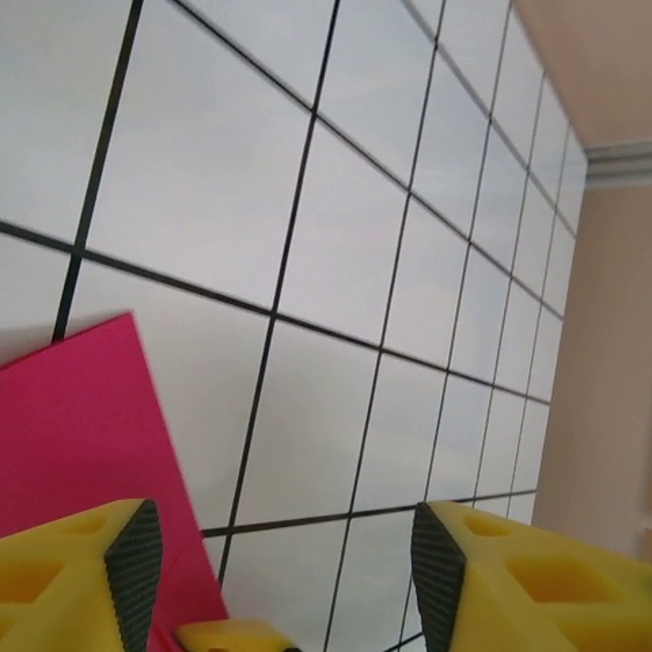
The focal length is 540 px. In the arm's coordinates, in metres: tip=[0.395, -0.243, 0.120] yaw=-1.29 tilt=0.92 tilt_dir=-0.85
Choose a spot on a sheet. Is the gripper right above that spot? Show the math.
Sheet: pixel (37, 421)
Going straight down, the gripper lands at: (10, 413)
Gap right in the picture ≈ 0.008 m
Gap up in the picture ≈ -0.004 m
Picture right, in the arm's axes = (cos(yaw), sin(yaw)) = (cos(-1.29), sin(-1.29)) = (0.277, -0.961)
Picture up, in the arm's axes = (-sin(yaw), cos(yaw)) = (0.961, 0.277)
Move = gap right * picture right + gap up * picture up = 0.008 * (0.277, -0.961) + (-0.004) * (0.961, 0.277) = (-0.002, -0.009) m
Goal = tip + move = (0.395, -0.243) + (-0.002, -0.009) = (0.393, -0.252) m
Length of the move = sqrt((-0.002)^2 + (-0.009)^2) = 0.009 m
Lined up (within 0.02 m)? 0.009 < 0.02, so yes
